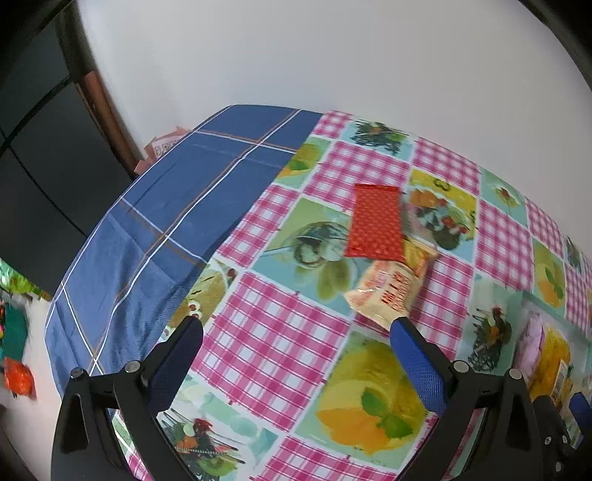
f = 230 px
The cream snack packet located at (389, 292) and the blue cloth located at (167, 222) are 30 centimeters apart.
The red dotted wrapper located at (376, 222) and the checked tablecloth located at (281, 333) are 15 centimeters apart.
The surface at (192, 105) and the small yellow packet located at (418, 255) are 71 centimeters apart.
The surface at (308, 154) and the surface at (135, 238) are 29 centimeters apart.
The surface at (133, 207) and the surface at (305, 262) are 32 centimeters apart.
